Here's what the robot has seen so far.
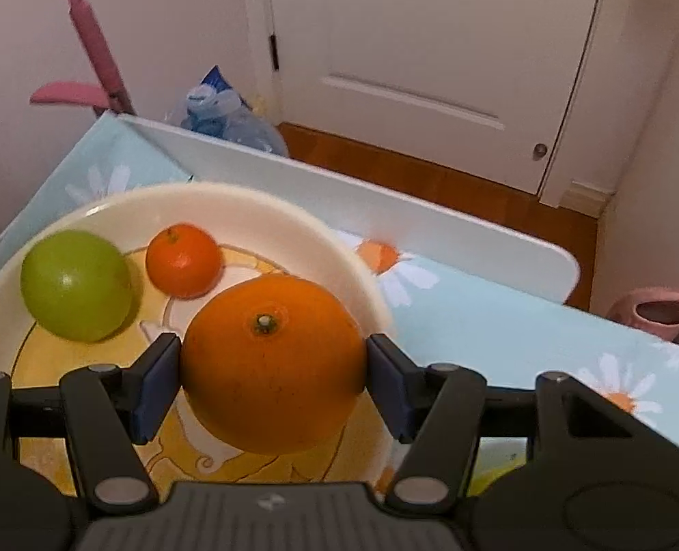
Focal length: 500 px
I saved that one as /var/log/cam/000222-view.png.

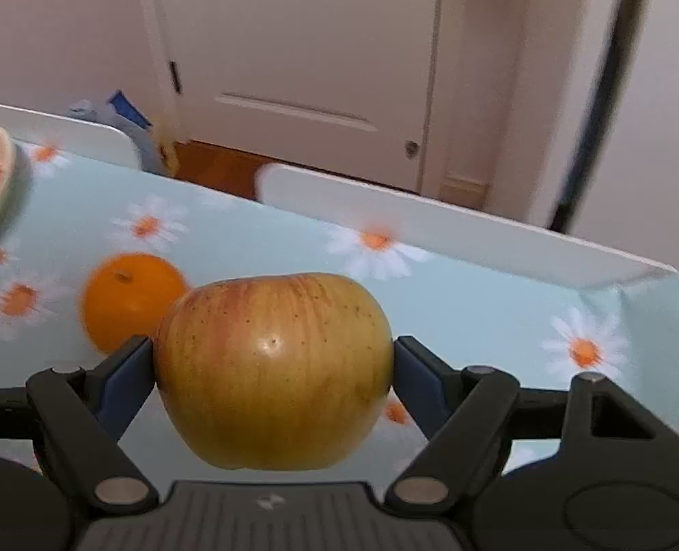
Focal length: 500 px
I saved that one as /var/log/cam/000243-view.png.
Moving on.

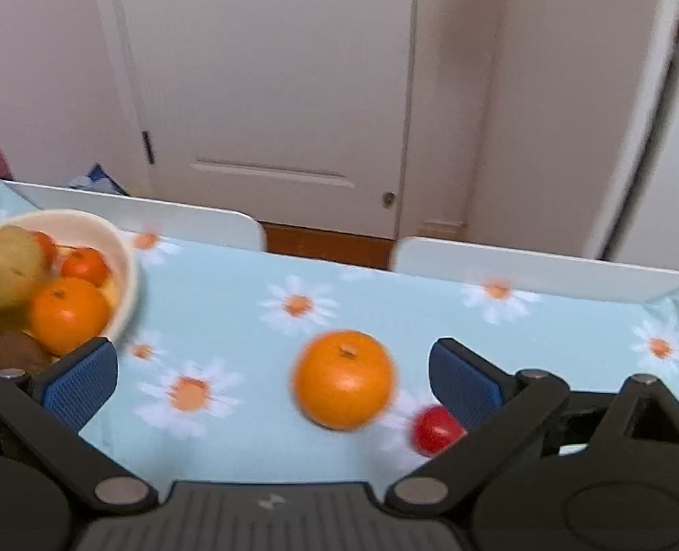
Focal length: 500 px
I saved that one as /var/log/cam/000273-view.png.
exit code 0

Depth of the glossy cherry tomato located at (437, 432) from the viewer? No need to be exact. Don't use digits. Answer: two hundred seventy-seven millimetres
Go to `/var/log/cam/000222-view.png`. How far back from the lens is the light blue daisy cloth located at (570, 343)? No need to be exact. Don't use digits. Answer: two hundred thirty-three millimetres
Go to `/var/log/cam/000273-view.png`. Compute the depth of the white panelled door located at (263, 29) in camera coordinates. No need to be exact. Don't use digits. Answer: one thousand one hundred fifteen millimetres
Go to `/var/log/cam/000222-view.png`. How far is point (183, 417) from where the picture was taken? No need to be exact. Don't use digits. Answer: two hundred eight millimetres
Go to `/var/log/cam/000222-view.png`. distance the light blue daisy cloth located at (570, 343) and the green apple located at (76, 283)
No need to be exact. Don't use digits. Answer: two hundred thirty-one millimetres
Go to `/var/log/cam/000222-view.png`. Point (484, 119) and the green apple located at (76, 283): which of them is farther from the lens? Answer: point (484, 119)
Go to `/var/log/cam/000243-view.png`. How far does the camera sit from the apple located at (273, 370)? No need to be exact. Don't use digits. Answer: one hundred nine millimetres
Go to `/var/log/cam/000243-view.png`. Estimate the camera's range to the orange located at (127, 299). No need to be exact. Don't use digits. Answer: two hundred thirty-three millimetres
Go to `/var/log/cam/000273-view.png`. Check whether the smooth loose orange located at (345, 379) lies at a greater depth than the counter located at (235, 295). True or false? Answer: false
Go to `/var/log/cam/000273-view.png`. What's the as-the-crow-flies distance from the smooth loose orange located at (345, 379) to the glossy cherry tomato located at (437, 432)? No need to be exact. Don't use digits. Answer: sixty-two millimetres
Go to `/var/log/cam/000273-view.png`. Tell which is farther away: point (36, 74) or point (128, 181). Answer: point (128, 181)
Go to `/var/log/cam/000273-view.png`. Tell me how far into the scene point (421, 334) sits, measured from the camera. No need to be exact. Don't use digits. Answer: three hundred fifty-four millimetres
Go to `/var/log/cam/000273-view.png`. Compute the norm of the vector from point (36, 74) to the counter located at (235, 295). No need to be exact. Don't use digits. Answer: nine hundred sixty-two millimetres
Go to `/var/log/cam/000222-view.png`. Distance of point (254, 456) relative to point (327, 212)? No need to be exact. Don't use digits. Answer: one hundred twenty-eight millimetres
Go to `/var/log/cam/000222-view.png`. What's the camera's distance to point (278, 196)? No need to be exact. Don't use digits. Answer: two hundred sixty-two millimetres
